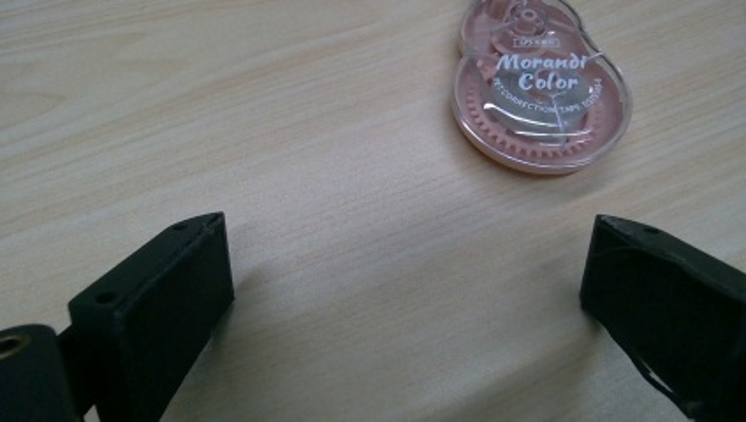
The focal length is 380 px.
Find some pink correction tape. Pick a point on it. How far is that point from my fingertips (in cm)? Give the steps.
Where the fingertips would meet: at (405, 236), depth ≈ 11.4 cm
Pink correction tape: at (542, 104), depth ≈ 10.9 cm
Ahead = object depth − fingertip depth = 10.9 − 11.4 = -0.5 cm
Right of the fingertips ≈ 3.9 cm
Down from the fingertips ≈ -3.8 cm
Total distance = √(ahead² + right² + down²) = √((-0.5)² + 3.9² + (-3.8)²) = 5.5 cm
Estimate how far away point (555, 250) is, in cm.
10.5
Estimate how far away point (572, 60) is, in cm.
11.3
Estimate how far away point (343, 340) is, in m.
0.10
